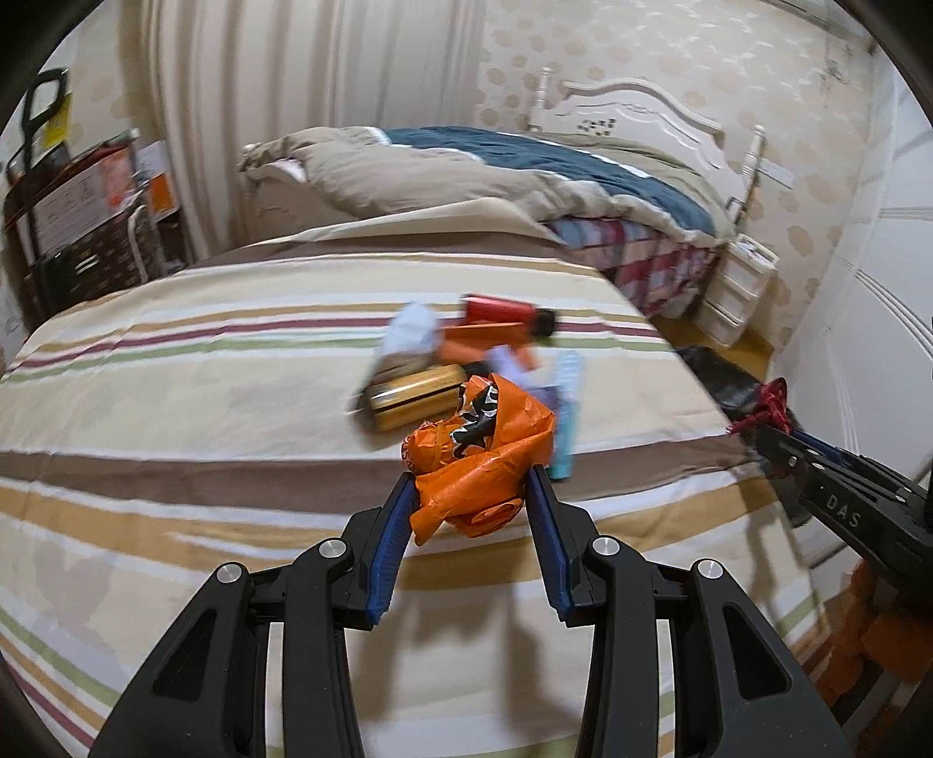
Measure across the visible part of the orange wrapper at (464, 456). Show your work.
Actual size: about 3.9 cm
Edges: (433, 424), (517, 512)
Size in pixels = sqrt((517 - 433)^2 + (512 - 424)^2) = 122 px
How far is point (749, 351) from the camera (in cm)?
155.8
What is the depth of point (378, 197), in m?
0.45
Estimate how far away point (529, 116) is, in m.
2.01
